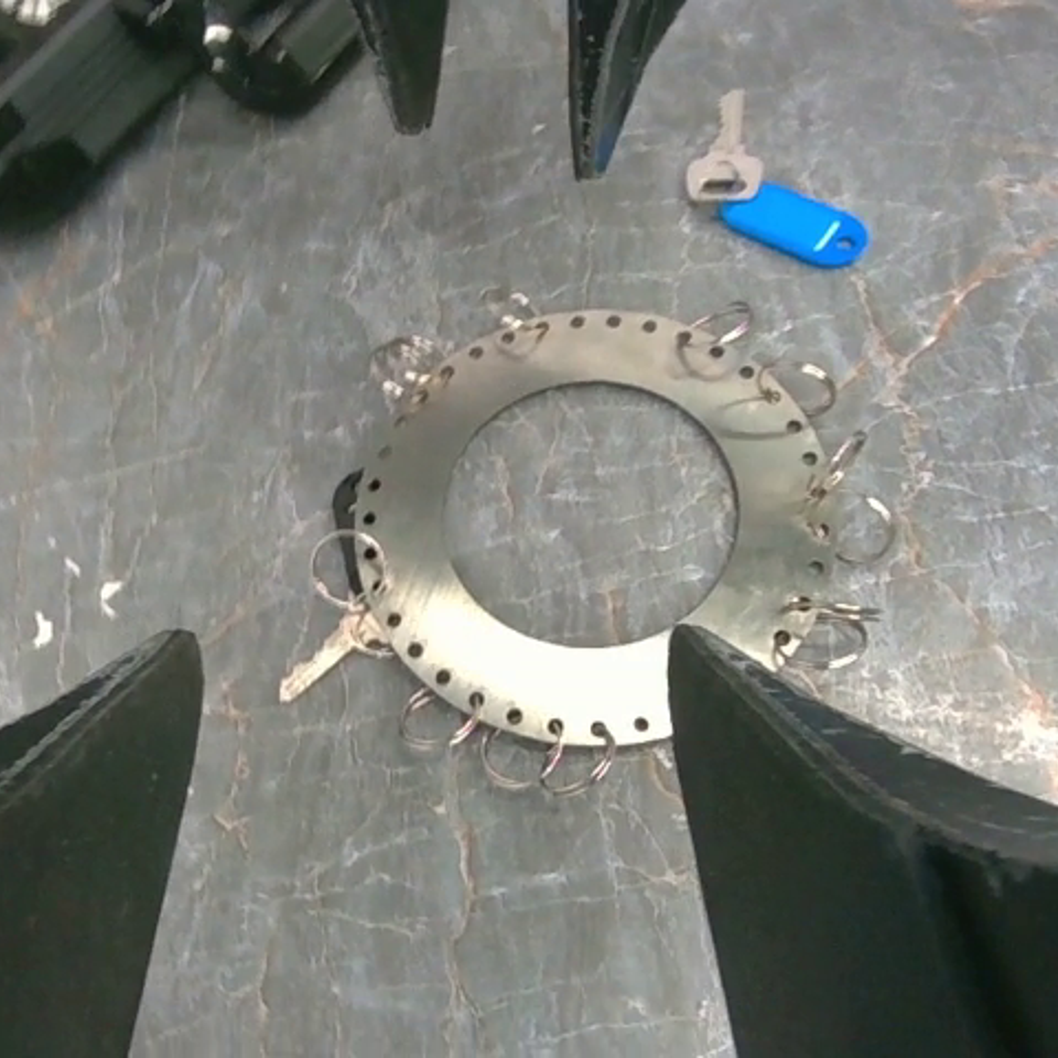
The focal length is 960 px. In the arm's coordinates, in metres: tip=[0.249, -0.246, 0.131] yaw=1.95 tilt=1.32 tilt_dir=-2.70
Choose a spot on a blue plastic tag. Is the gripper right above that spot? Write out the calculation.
Blue plastic tag: pixel (807, 230)
Spot straight below the gripper: (538, 781)
Gap right in the picture ≈ 0.096 m
Gap up in the picture ≈ 0.167 m
Picture right, in the arm's axes = (cos(yaw), sin(yaw)) = (cos(1.95), sin(1.95)) = (-0.370, 0.929)
Picture up, in the arm's axes = (-sin(yaw), cos(yaw)) = (-0.929, -0.370)
Move = gap right × picture right + gap up × picture up = 0.096 × (-0.370, 0.929) + 0.167 × (-0.929, -0.370) = (-0.191, 0.027) m
Target = tip + move = (0.249, -0.246) + (-0.191, 0.027) = (0.058, -0.219) m
Distance to move = √((-0.191)² + 0.027²) = 0.193 m
Lined up (within 0.02 m)? 0.193 ≥ 0.02, so no
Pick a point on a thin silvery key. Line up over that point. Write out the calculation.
Thin silvery key: pixel (721, 175)
Spot straight below the gripper: (538, 781)
Gap right in the picture ≈ 0.072 m
Gap up in the picture ≈ 0.195 m
Picture right, in the arm's axes = (cos(yaw), sin(yaw)) = (cos(1.95), sin(1.95)) = (-0.370, 0.929)
Picture up, in the arm's axes = (-sin(yaw), cos(yaw)) = (-0.929, -0.370)
Move = gap right × picture right + gap up × picture up = 0.072 × (-0.370, 0.929) + 0.195 × (-0.929, -0.370) = (-0.208, -0.005) m
Target = tip + move = (0.249, -0.246) + (-0.208, -0.005) = (0.041, -0.251) m
Distance to move = √((-0.208)² + (-0.005)²) = 0.208 m
Lined up before moving (within 0.02 m)? 0.208 ≥ 0.02, so no
